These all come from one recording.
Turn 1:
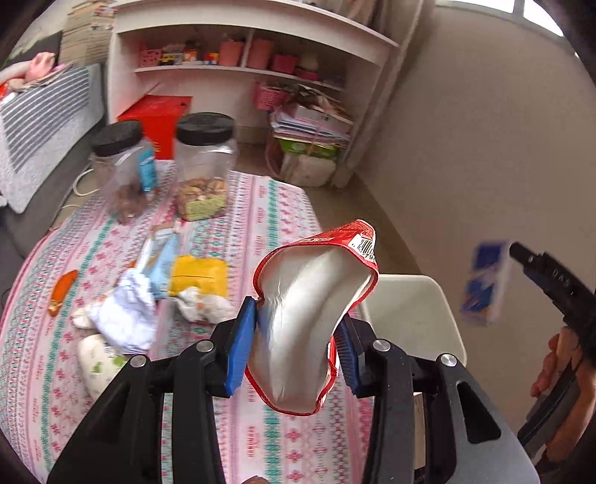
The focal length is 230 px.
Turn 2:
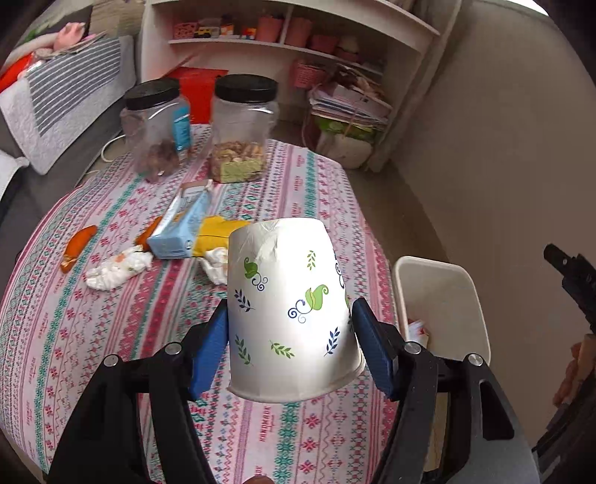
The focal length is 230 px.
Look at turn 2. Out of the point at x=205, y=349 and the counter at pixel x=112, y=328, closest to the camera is the point at x=205, y=349.
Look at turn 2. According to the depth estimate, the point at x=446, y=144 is 65.3 centimetres from the camera.
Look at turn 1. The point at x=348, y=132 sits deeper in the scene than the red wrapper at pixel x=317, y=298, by 77.0 centimetres.
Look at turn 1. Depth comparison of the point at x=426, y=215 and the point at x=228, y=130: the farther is the point at x=426, y=215.
